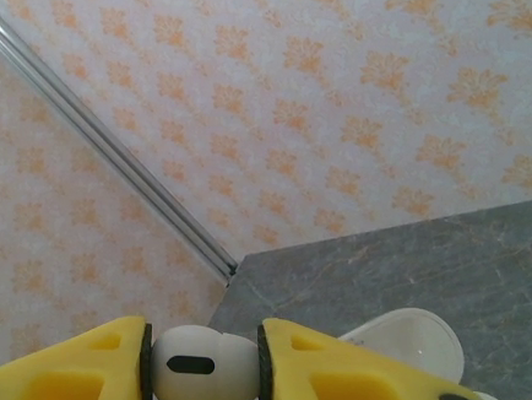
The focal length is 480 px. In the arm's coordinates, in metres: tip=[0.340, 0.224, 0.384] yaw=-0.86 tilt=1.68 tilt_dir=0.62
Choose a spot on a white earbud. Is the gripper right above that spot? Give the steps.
White earbud: at (205, 368)
Spot straight below the gripper: (210, 342)
Offset right in the picture ≈ 0.000 m
Offset up in the picture ≈ -0.009 m
Picture right, in the arm's axes = (cos(yaw), sin(yaw)) = (cos(-0.86), sin(-0.86)) = (0.652, -0.758)
Picture up, in the arm's axes = (-sin(yaw), cos(yaw)) = (0.758, 0.652)
Move = offset right × picture right + offset up × picture up = 0.000 × (0.652, -0.758) + (-0.009) × (0.758, 0.652) = (-0.007, -0.006) m
Goal = tip + move = (0.340, 0.224) + (-0.007, -0.006) = (0.333, 0.218) m
Distance to move = √((-0.007)² + (-0.006)²) = 0.009 m
Lined up (within 0.02 m)? 0.009 < 0.02, so yes
